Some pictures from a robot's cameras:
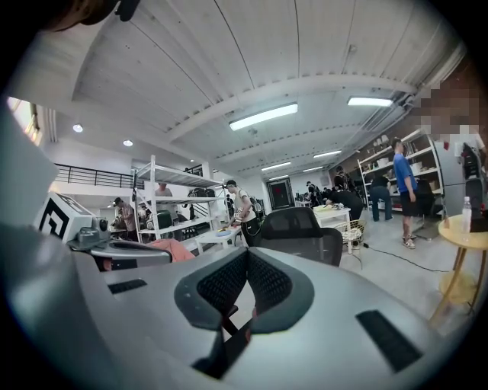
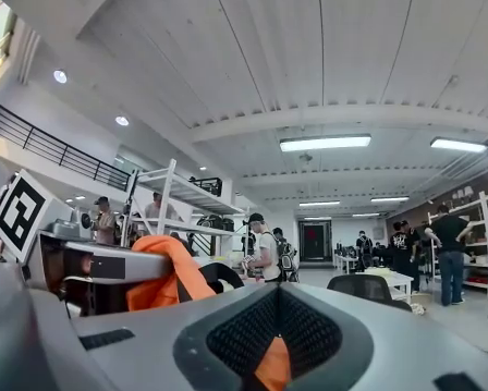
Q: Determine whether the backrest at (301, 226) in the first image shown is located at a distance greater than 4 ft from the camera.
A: No.
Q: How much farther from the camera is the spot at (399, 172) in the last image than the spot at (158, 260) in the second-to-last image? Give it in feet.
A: 8.8
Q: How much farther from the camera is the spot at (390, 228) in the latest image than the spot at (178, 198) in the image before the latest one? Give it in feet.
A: 8.3
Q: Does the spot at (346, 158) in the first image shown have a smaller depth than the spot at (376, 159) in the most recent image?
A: No.
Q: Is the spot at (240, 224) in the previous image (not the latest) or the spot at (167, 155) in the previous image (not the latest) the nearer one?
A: spot at (240, 224) in the previous image (not the latest)
